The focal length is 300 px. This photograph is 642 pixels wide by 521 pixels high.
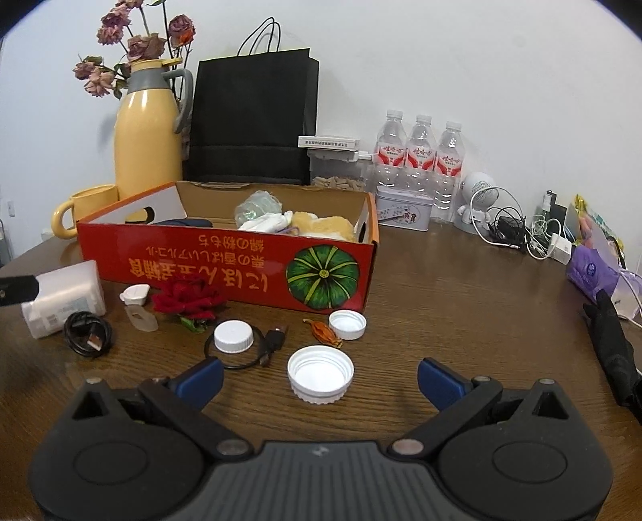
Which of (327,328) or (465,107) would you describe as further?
(465,107)

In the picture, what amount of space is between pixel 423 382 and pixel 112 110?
1.024 metres

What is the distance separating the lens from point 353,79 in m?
0.530

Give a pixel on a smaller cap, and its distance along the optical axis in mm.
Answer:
(347, 325), 236 mm

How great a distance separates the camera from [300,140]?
0.466m

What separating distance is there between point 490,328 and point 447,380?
0.197 m

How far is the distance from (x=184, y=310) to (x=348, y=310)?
13.5 cm

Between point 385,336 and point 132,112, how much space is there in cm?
54.4

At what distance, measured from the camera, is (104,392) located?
6.7 centimetres

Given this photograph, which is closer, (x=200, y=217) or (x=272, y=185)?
(x=272, y=185)

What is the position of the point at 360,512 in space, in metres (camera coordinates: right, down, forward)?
(0.006, 0.036, 0.038)

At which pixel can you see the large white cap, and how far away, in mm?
(320, 379), 180 mm

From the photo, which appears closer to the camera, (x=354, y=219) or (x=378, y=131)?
(x=354, y=219)

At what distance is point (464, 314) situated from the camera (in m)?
0.285

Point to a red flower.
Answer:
(189,299)

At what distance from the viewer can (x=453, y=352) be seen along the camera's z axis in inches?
9.05

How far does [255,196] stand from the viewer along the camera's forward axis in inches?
16.09

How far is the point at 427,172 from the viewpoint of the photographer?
0.555 metres

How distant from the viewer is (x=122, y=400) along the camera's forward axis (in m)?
0.071

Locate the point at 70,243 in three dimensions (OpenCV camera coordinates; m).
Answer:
(-0.439, -0.079, 0.378)
